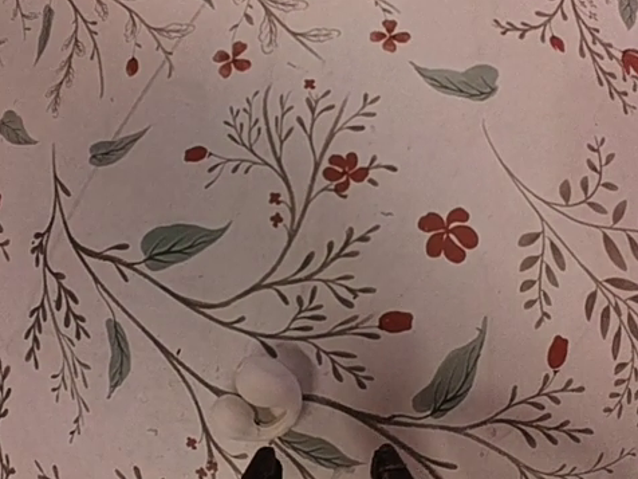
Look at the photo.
Input: depth of the white earbud
A) 78mm
B) 335mm
C) 127mm
D) 206mm
Output: C)
Input: Judging by the image, how wide do you think the white earbud is?
A) 20mm
B) 88mm
C) 42mm
D) 9mm
Output: A)
